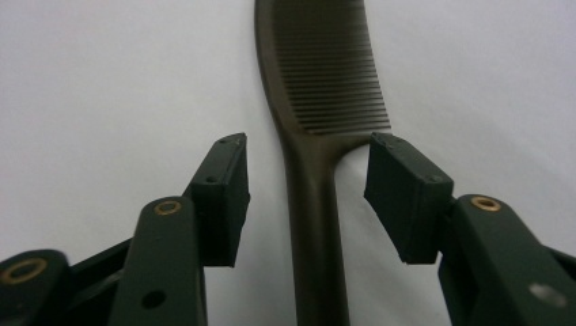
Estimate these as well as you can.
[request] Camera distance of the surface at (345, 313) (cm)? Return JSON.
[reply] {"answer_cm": 9.7}
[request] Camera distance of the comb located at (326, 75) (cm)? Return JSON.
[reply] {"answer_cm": 12.2}
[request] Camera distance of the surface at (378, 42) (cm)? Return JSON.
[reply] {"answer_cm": 13.6}
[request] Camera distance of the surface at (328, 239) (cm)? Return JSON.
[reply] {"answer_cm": 10.0}
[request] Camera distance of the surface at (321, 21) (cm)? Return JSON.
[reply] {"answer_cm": 13.0}
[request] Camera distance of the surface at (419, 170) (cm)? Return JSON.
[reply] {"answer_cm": 7.6}
